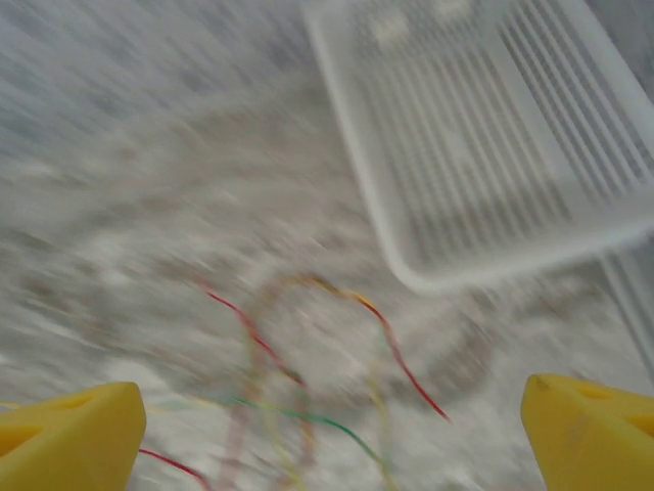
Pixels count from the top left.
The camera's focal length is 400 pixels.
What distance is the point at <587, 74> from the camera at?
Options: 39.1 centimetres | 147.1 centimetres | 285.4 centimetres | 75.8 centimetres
39.1 centimetres
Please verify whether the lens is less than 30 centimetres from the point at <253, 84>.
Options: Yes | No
No
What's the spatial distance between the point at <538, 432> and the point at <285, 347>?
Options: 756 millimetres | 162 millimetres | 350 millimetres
350 millimetres
